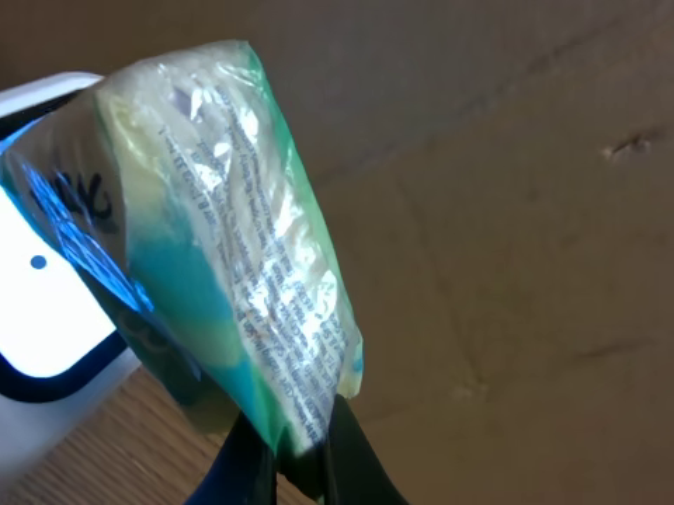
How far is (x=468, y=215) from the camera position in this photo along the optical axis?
20.3 cm

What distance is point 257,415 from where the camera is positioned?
71 millimetres

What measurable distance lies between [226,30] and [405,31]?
0.07 metres

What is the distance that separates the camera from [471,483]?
0.971ft

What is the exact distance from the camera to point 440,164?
7.64 inches

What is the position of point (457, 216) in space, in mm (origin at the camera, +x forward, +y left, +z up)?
(205, -53, 16)

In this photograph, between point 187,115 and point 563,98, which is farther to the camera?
point 563,98

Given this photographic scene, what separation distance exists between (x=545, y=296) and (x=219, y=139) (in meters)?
0.19

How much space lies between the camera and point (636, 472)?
0.858ft

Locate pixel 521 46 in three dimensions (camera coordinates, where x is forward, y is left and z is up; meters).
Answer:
(0.166, -0.066, 0.074)

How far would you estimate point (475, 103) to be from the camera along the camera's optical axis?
7.03 inches

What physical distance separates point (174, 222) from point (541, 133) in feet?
0.53

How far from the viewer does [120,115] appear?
5.7cm

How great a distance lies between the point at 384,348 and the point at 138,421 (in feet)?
0.42

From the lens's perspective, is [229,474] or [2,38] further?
[2,38]

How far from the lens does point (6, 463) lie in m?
0.10

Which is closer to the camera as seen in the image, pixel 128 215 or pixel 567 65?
pixel 128 215

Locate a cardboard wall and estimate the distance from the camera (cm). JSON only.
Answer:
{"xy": [539, 183], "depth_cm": 19.0}
